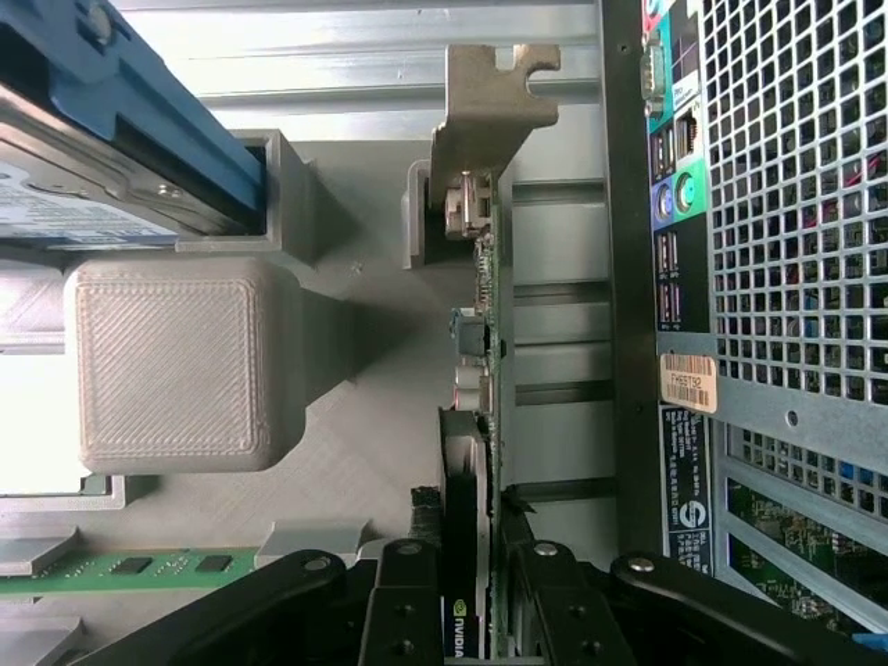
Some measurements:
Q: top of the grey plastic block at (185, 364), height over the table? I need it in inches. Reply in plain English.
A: Its top is 6 inches up.
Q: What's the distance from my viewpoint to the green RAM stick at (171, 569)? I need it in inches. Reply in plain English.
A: I'd estimate 8 inches.
